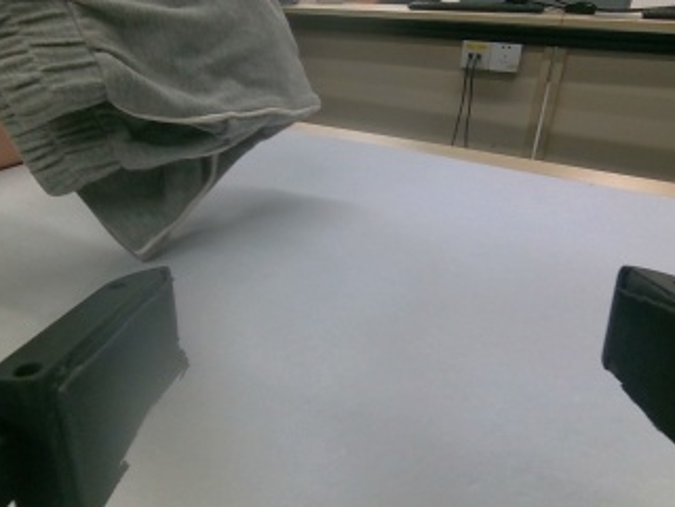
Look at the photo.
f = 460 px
Tell me if the surface at (528, 205) is beyond 60 cm from the camera. (yes/no)
no

Estimate depth: the surface at (642, 41).
116.1 cm

How far does the camera sit from the surface at (585, 64)?
125.4 cm

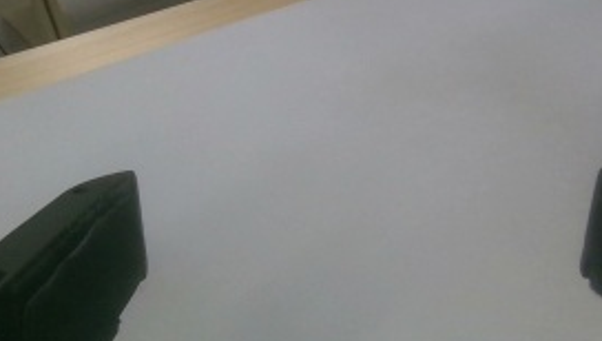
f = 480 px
Tell me if the surface at (136, 21) is beyond 70 cm from the camera. (yes/no)
no

Estimate depth: the surface at (87, 107).
35.3 cm

How far does the camera sit from the surface at (523, 202)?
30.0 cm

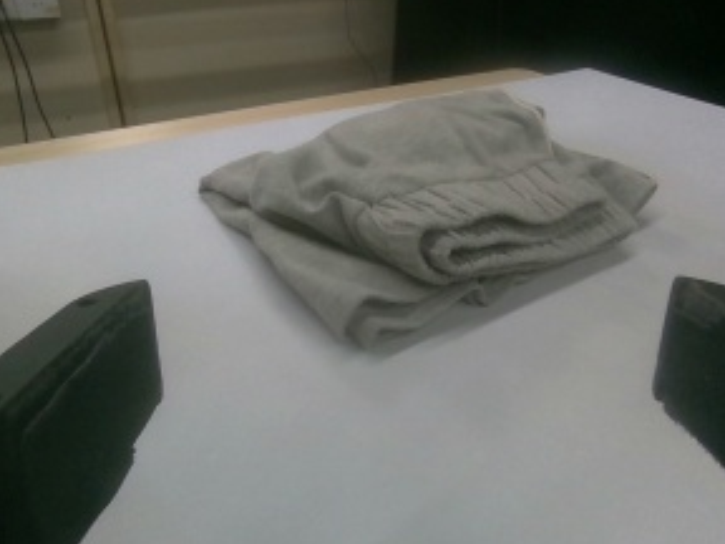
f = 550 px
Tell me if the surface at (431, 429) is beyond 30 cm from the camera. (yes/no)
no

Estimate depth: the surface at (587, 51).
135.2 cm

How far does the camera sit from the surface at (539, 11)?
143.8 cm

